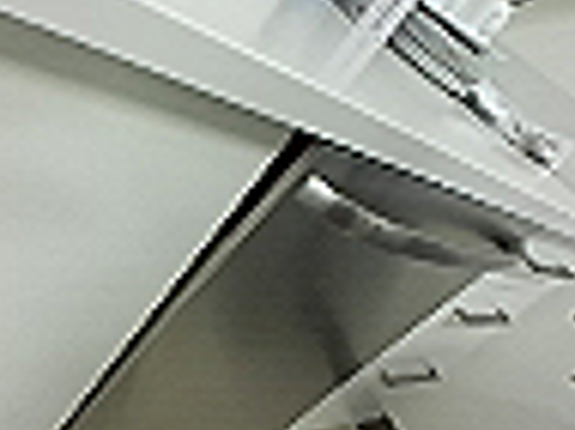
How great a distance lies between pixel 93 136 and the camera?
0.403m

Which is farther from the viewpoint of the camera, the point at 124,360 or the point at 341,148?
the point at 124,360

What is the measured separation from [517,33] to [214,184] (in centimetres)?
132.8

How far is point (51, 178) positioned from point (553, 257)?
1060mm

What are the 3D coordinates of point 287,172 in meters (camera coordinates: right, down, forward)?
(-0.001, -0.040, 0.525)

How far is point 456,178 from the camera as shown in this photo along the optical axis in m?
0.657

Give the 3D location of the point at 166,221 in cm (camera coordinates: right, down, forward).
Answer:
(-11.6, 0.6, 51.5)

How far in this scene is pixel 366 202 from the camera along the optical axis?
0.606 meters

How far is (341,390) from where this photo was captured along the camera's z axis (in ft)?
4.010

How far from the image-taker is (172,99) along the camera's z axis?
0.412m

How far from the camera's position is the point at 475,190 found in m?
0.706

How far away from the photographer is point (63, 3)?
0.930 feet

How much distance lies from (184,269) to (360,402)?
3.085 feet

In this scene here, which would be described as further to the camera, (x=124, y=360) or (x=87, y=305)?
(x=124, y=360)

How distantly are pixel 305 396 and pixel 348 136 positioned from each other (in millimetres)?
769

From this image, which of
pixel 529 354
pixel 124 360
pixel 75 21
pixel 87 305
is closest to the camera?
pixel 75 21

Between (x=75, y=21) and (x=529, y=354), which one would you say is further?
(x=529, y=354)

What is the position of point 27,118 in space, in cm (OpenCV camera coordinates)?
(-17.9, -6.7, 36.6)

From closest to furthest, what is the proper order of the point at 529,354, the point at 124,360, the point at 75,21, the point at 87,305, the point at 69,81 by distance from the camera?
1. the point at 75,21
2. the point at 69,81
3. the point at 87,305
4. the point at 124,360
5. the point at 529,354

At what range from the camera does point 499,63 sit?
154.3 cm

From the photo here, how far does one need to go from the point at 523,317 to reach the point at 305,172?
1.114 m

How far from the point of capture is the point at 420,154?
57.9cm

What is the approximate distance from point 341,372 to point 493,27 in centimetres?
80.7
